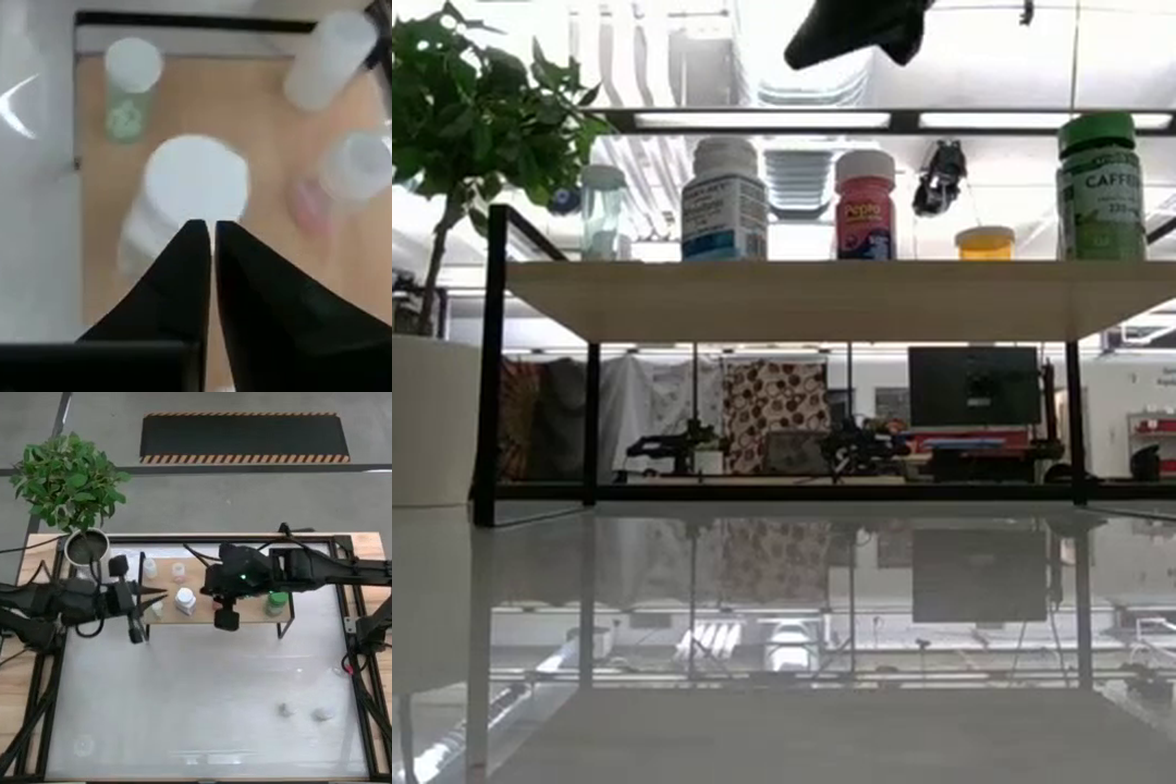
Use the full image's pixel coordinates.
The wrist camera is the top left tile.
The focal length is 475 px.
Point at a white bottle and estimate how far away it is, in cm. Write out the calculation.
Pixel: (331, 52)
Opposite edges: (292, 102), (365, 15)
Apparent size = √((365 − 292)² + (102 − 15)²) = 114 px
Actual size ≈ 6.5 cm
Distance from the camera = focal length × actual size / apparent size = 475 × 6.5 / 114 = 27.1 cm
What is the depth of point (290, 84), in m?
0.297
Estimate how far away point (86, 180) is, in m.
0.255
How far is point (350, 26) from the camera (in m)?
0.260
